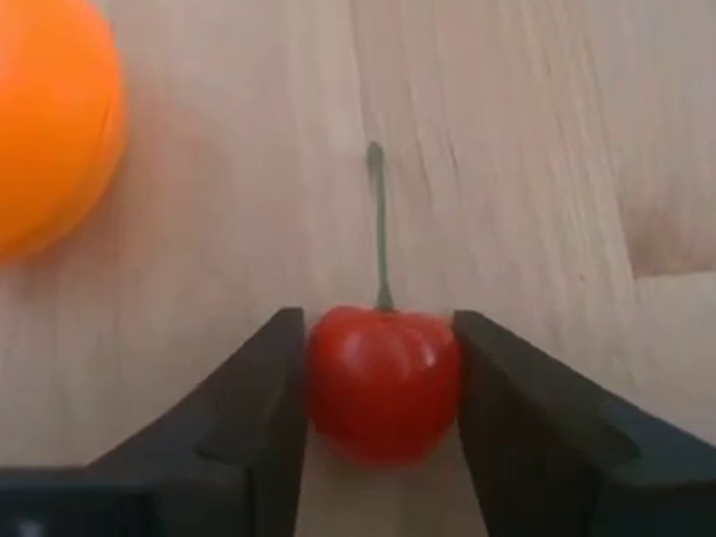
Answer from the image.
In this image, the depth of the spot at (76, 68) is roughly 8.1 centimetres.
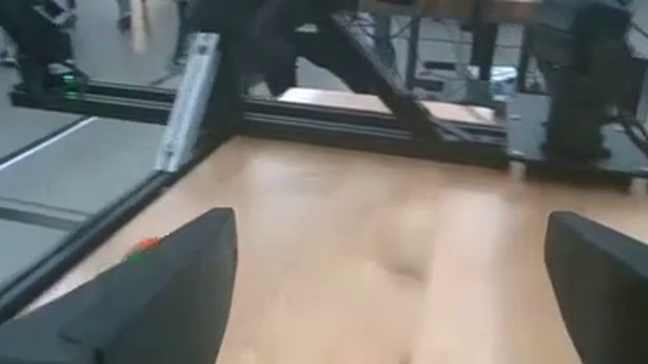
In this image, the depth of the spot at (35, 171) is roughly 238.0 centimetres.
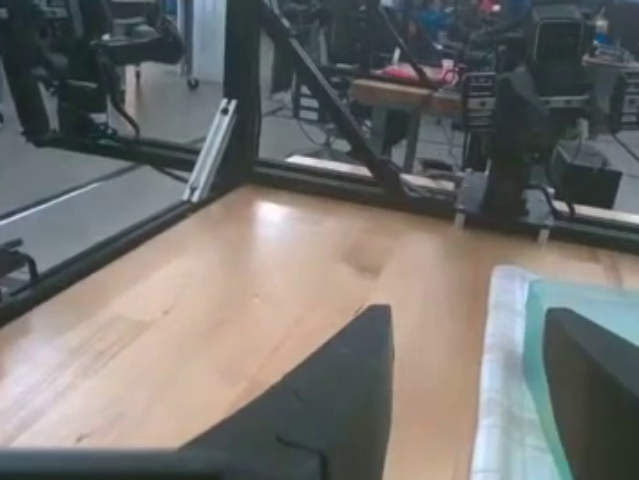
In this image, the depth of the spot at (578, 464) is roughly 8.5 centimetres.
